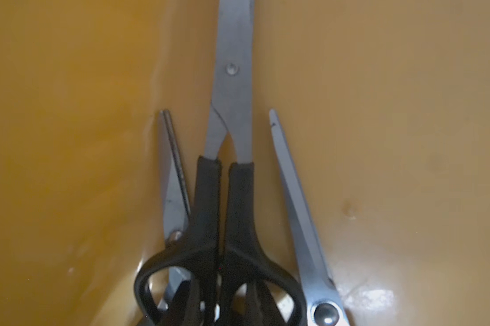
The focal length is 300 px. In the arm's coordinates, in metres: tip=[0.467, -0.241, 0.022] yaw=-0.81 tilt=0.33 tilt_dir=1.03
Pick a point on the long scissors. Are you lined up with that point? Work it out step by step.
Long scissors: pixel (233, 65)
Where the gripper would land: (227, 288)
Error right in the image ≈ 0.001 m
Error up in the image ≈ 0.067 m
Image right, in the arm's axes = (cos(yaw), sin(yaw)) = (cos(-0.81), sin(-0.81)) = (0.689, -0.724)
Image up, in the arm's axes = (-sin(yaw), cos(yaw)) = (0.724, 0.689)
Move = error right · image right + error up · image up = 0.001 · (0.689, -0.724) + 0.067 · (0.724, 0.689) = (0.049, 0.045) m
Target = tip + move = (0.467, -0.241) + (0.049, 0.045) = (0.516, -0.196) m
Distance to move = √(0.049² + 0.045²) = 0.067 m
Lined up (within 0.02 m)? 0.067 ≥ 0.02, so no
